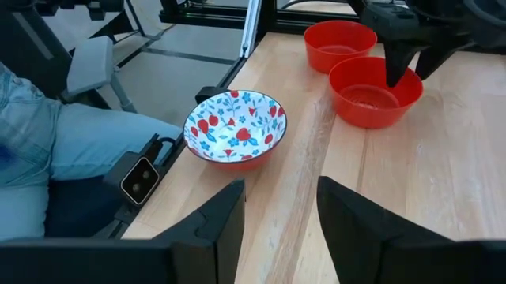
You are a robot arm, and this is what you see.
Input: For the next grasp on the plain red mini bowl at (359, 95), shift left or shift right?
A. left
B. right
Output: B
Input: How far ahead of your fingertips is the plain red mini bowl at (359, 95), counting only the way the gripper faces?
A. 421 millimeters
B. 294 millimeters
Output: B
